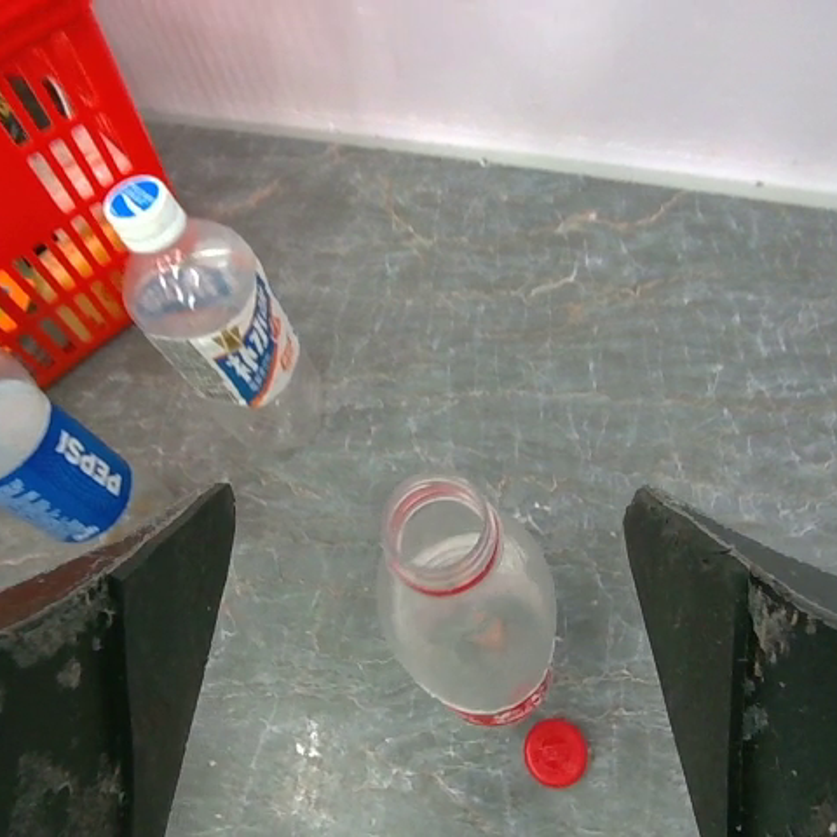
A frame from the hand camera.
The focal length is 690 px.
**From the camera's view, to which side is the gripper displaced from the red cap near (555, 750), right or left? Answer in JSON.**
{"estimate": "left"}

**As the camera sees it, are both 'the gripper isn't left of the red cap near (555, 750)' and 'the red cap near (555, 750) isn't right of the gripper' true? Answer in JSON.**
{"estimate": "no"}

